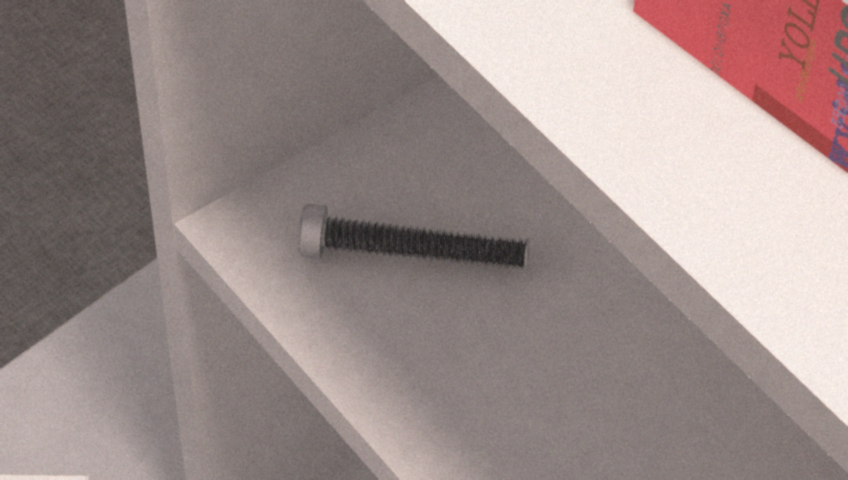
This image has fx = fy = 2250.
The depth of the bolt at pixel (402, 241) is sixty-four centimetres.
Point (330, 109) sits sixty-seven centimetres from the camera.
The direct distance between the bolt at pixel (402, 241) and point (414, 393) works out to five centimetres.
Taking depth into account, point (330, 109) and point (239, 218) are four centimetres apart.
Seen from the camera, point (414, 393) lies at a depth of sixty-two centimetres.
